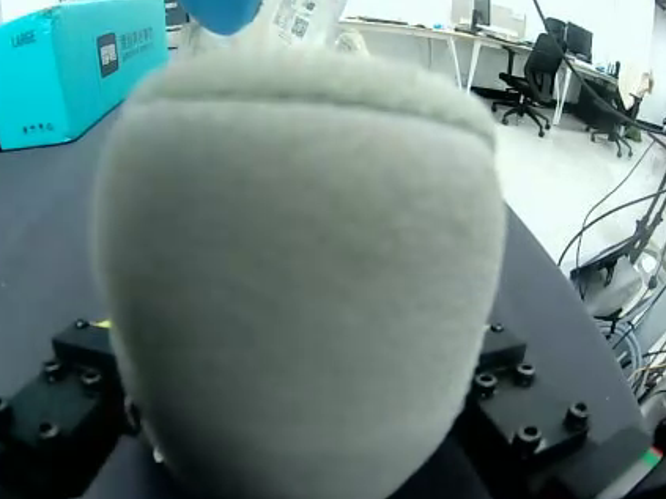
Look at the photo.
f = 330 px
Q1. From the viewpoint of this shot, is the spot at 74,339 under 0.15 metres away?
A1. Yep.

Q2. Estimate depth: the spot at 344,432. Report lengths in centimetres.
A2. I'd say 5.1 centimetres.

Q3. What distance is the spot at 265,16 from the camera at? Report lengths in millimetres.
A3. Maybe 133 millimetres.

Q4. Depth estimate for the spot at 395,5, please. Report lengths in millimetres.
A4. Close to 2426 millimetres.

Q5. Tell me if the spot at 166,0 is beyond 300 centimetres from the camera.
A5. Nope.

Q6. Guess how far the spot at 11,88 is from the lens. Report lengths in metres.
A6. Roughly 0.199 metres.

